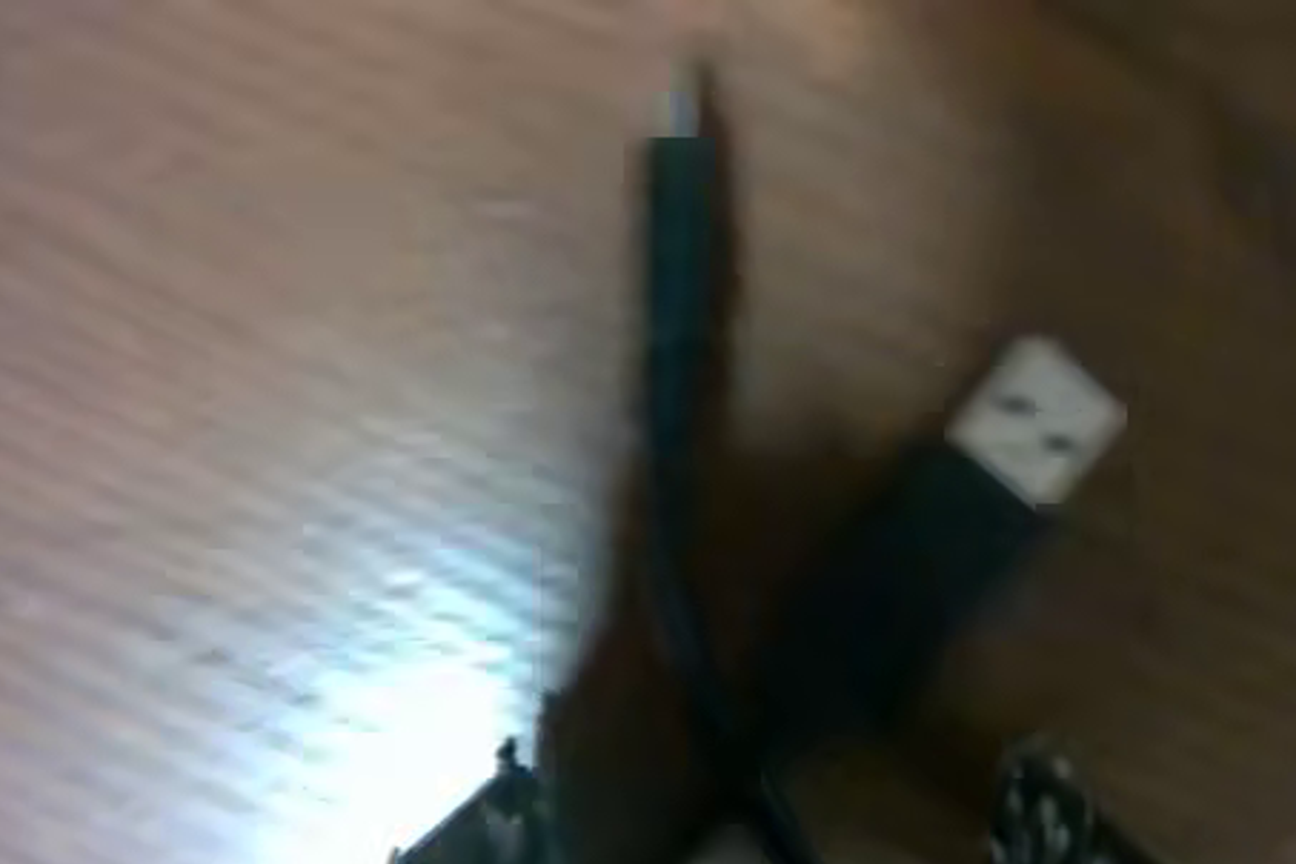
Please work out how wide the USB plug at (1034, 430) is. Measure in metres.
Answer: 0.015 metres
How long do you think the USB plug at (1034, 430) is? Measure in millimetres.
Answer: 51 millimetres
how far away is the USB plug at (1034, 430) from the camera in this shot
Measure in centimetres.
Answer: 9.5 centimetres
